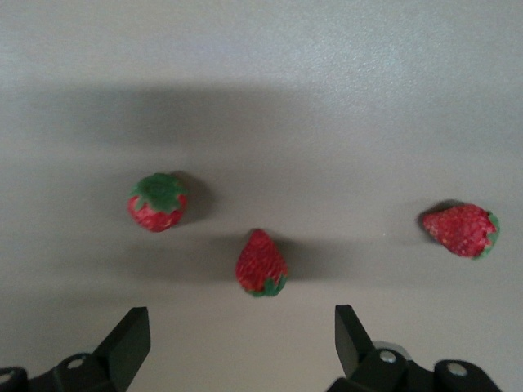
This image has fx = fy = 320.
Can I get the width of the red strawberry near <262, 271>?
Approx. 1.2 inches.
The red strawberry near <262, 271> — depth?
Approx. 7.0 inches.
